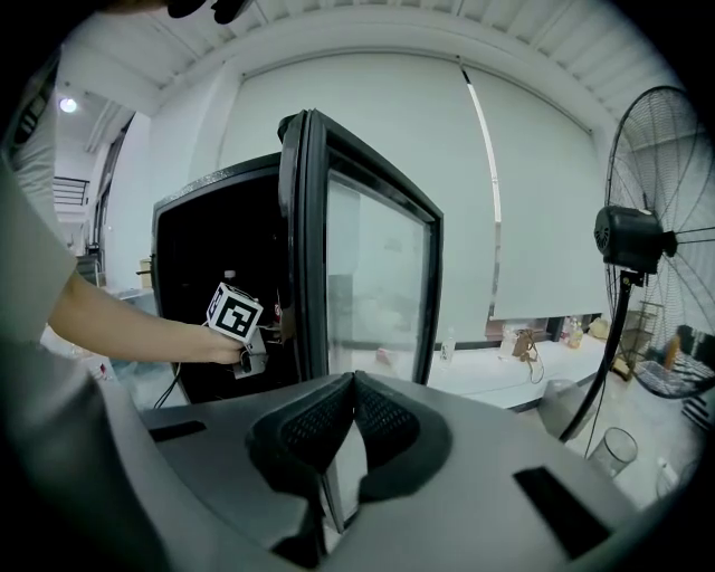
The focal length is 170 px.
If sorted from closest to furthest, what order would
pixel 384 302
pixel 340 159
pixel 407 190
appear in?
pixel 340 159
pixel 407 190
pixel 384 302

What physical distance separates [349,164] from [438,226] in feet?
0.890

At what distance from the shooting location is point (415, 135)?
68.7 cm

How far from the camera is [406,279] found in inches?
13.01

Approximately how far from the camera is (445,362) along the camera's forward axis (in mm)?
747

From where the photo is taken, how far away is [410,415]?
0.205 feet

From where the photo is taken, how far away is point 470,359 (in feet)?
2.593

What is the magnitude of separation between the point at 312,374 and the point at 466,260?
91.1cm

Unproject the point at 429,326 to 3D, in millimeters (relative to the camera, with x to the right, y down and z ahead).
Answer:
(184, 97, 406)

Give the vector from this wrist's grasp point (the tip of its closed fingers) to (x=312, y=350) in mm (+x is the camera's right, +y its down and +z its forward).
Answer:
(-35, 4, 43)

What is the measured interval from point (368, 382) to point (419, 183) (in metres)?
0.922

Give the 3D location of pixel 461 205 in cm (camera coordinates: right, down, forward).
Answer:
(53.9, -43.4, 73.9)

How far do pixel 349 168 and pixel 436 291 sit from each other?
13.24 inches

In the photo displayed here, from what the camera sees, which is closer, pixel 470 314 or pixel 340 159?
pixel 340 159

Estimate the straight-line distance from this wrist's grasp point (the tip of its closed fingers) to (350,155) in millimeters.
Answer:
189

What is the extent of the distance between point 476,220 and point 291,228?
969 mm

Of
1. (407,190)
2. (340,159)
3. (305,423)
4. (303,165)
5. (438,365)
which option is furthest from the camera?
(438,365)

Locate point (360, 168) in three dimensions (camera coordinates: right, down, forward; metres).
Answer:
(0.003, -0.130, 0.159)

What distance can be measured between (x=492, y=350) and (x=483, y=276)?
0.469 m

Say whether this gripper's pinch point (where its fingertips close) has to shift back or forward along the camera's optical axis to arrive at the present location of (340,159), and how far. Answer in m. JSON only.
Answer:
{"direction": "forward", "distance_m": 0.034}

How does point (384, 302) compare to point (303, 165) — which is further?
point (384, 302)

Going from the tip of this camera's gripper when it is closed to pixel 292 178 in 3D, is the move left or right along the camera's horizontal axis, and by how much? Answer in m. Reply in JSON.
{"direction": "left", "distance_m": 0.049}

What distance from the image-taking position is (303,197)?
0.126 m

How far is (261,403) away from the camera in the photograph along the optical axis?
63mm

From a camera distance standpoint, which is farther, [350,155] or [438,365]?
[438,365]

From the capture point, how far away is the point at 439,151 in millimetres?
694

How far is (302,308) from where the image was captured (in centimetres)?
14.1
